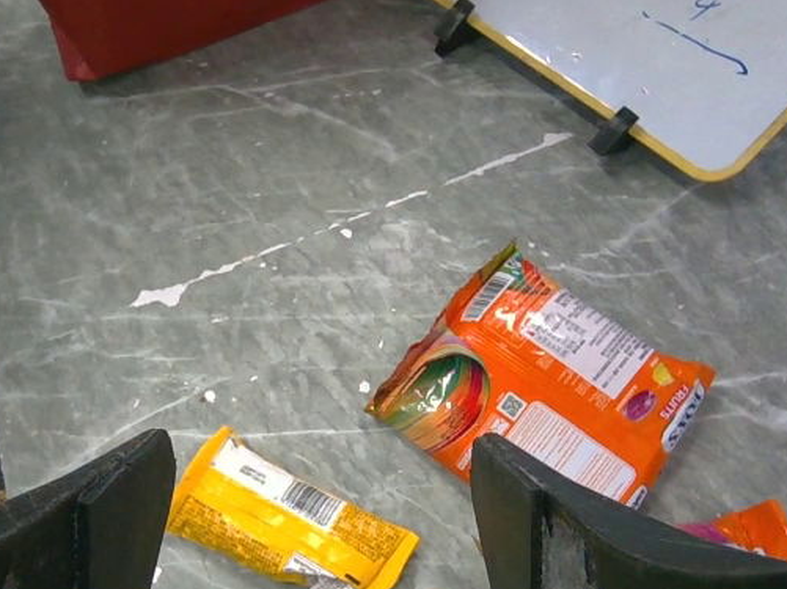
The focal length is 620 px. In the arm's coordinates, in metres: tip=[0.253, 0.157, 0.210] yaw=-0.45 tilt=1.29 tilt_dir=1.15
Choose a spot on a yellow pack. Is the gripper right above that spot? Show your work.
Yellow pack: at (241, 506)
Where the gripper would land: (371, 543)
Offset right in the picture ~ -0.068 m
Offset up in the picture ~ 0.019 m
Picture right, in the arm's axes = (cos(yaw), sin(yaw)) = (cos(-0.45), sin(-0.45)) = (0.900, -0.435)
Picture up, in the arm's axes = (-sin(yaw), cos(yaw)) = (0.435, 0.900)
Move = offset right * picture right + offset up * picture up = -0.068 * (0.900, -0.435) + 0.019 * (0.435, 0.900) = (-0.053, 0.047) m
New position = tip + move = (0.253, 0.157) + (-0.053, 0.047) = (0.200, 0.204) m
Length of the move = sqrt((-0.053)**2 + 0.047**2) = 0.071 m
Lined up (within 0.02 m)? 0.071 >= 0.02, so no
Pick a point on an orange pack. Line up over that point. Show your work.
Orange pack: at (523, 365)
Where the gripper would land: (371, 543)
Offset right in the picture ~ 0.084 m
Offset up in the picture ~ 0.091 m
Picture right, in the arm's axes = (cos(yaw), sin(yaw)) = (cos(-0.45), sin(-0.45)) = (0.900, -0.435)
Picture up, in the arm's axes = (-sin(yaw), cos(yaw)) = (0.435, 0.900)
Move = offset right * picture right + offset up * picture up = 0.084 * (0.900, -0.435) + 0.091 * (0.435, 0.900) = (0.115, 0.045) m
New position = tip + move = (0.253, 0.157) + (0.115, 0.045) = (0.368, 0.202) m
Length of the move = sqrt(0.115**2 + 0.045**2) = 0.123 m
Already lined up (within 0.02 m)? 0.123 >= 0.02, so no
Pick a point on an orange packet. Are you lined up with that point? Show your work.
Orange packet: at (761, 530)
Where the gripper would land: (371, 543)
Offset right in the picture ~ 0.199 m
Offset up in the picture ~ 0.006 m
Picture right, in the arm's axes = (cos(yaw), sin(yaw)) = (cos(-0.45), sin(-0.45)) = (0.900, -0.435)
Picture up, in the arm's axes = (-sin(yaw), cos(yaw)) = (0.435, 0.900)
Move = offset right * picture right + offset up * picture up = 0.199 * (0.900, -0.435) + 0.006 * (0.435, 0.900) = (0.182, -0.081) m
New position = tip + move = (0.253, 0.157) + (0.182, -0.081) = (0.435, 0.076) m
Length of the move = sqrt(0.182**2 + (-0.081)**2) = 0.199 m
Lined up (within 0.02 m)? 0.199 >= 0.02, so no
